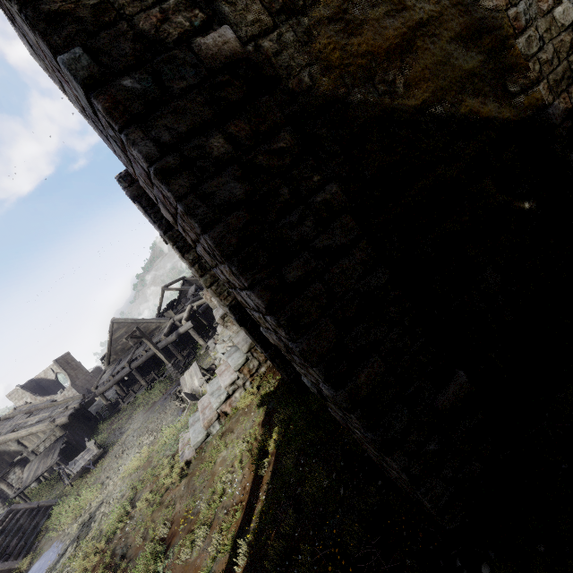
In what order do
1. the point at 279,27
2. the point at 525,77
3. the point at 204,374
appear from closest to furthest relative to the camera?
the point at 279,27 < the point at 525,77 < the point at 204,374

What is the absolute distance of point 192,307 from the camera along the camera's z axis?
24953mm

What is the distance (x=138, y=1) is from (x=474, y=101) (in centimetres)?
402

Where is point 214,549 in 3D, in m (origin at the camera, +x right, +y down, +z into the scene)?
(-1.68, 6.11, 6.66)

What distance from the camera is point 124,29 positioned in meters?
2.28

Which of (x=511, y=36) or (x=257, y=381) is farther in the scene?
(x=257, y=381)

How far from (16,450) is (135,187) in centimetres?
2598

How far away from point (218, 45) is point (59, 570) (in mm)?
15695

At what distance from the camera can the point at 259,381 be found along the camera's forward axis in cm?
1135

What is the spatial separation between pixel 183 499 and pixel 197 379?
276 inches

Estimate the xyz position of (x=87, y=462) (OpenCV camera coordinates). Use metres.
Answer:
(-11.42, 10.08, 16.42)

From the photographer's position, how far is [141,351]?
80.3ft

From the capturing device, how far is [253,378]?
1150 cm

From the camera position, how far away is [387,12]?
3.37m

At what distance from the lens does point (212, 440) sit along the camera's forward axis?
34.8 ft

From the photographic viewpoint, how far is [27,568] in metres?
11.5

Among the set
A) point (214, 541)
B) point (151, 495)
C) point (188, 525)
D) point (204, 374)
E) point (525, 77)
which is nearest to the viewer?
point (525, 77)

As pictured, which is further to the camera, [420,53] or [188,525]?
[188,525]

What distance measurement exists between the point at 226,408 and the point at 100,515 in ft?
21.3

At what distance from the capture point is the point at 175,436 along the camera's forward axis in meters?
12.7

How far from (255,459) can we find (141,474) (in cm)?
736

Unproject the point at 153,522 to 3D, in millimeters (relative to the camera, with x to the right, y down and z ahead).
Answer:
(-4325, 7675, 9320)

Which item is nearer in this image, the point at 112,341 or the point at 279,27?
the point at 279,27
